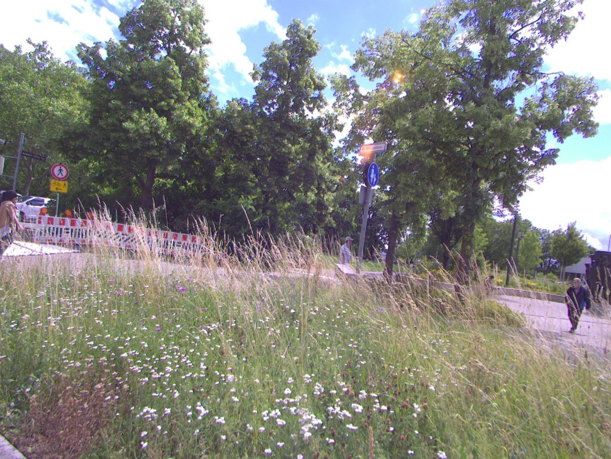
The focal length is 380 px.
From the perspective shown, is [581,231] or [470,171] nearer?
[470,171]

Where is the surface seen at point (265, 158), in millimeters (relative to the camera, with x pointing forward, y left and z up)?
(20108, 2127, 3593)

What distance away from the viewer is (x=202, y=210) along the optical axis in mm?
18861

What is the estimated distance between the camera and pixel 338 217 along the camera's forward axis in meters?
39.0

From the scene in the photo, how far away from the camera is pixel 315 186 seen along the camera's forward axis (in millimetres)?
18591

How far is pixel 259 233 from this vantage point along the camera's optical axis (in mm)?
16588

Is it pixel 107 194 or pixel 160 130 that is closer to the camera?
pixel 160 130

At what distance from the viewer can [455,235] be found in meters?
27.6

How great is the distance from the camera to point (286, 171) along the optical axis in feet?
61.6

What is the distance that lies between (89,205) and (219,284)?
16465 millimetres

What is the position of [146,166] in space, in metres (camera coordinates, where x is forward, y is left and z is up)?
(18.08, 7.51, 2.85)

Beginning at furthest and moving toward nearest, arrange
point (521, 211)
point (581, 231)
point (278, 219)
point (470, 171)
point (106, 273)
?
point (581, 231) → point (521, 211) → point (278, 219) → point (470, 171) → point (106, 273)

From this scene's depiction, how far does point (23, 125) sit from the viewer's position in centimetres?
3131

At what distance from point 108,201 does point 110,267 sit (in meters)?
16.2

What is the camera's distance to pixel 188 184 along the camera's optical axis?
21.8 m

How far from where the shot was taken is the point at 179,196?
1997 cm

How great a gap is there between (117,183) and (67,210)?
123 inches

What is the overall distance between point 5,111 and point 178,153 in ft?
70.8

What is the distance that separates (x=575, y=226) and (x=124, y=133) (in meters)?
34.1

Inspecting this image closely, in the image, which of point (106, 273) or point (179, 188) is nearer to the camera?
point (106, 273)

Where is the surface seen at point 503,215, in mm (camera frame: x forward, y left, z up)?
(26363, -13925, 941)

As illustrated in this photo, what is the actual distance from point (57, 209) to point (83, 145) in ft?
14.8

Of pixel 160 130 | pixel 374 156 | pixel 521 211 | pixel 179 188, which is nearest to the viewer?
pixel 374 156
